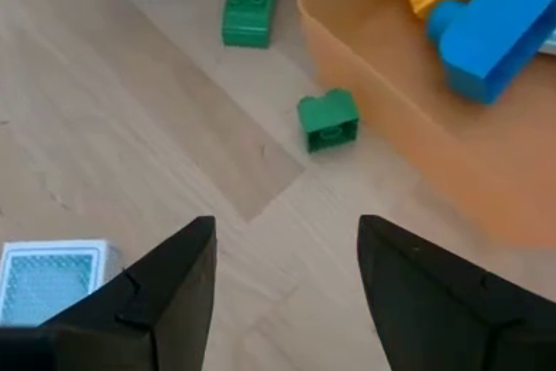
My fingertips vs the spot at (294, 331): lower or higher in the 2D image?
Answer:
higher
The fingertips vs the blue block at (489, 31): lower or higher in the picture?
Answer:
lower
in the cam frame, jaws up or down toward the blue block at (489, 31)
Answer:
up
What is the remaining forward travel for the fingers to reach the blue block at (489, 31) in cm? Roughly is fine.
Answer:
around 16 cm
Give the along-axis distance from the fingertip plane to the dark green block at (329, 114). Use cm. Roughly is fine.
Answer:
around 15 cm
